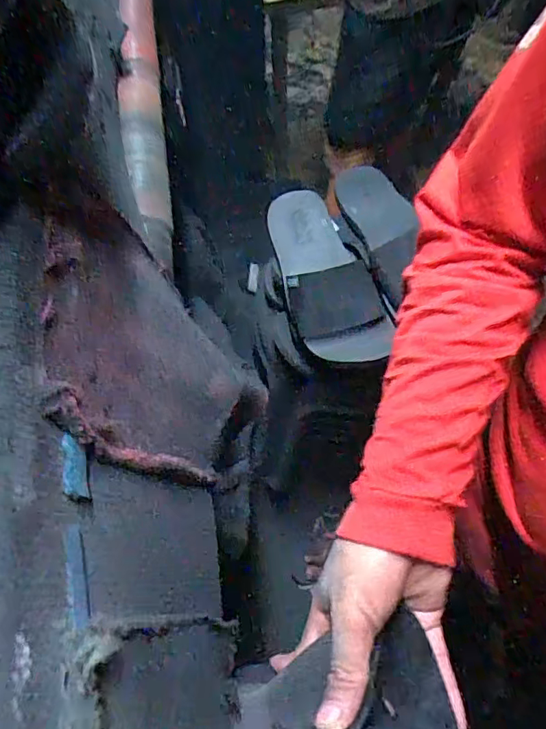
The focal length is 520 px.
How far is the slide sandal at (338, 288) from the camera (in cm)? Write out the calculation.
Opposite edges: (284, 193), (361, 364)
True span ≈ 24.2 cm
Apparent span = √((361 - 284)² + (364 - 193)²) = 188 px
Depth = focal length × true span / apparent span = 520 × 24.2 / 188 = 66.9 cm
